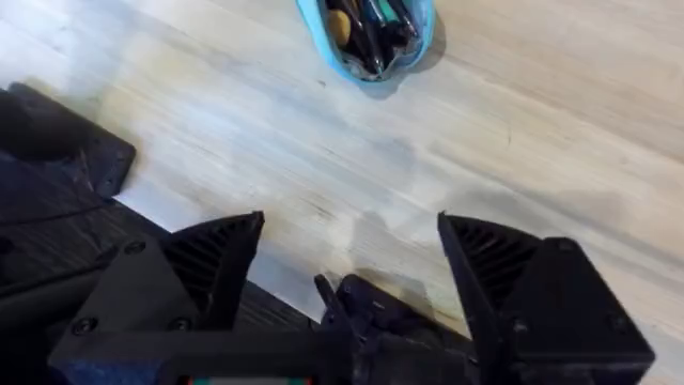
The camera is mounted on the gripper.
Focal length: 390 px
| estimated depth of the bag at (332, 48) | 33.3cm |
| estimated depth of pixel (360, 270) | 42.5cm |
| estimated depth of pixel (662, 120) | 35.9cm |
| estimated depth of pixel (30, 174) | 148.2cm |
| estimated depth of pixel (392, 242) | 41.6cm |
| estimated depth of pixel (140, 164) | 47.8cm |
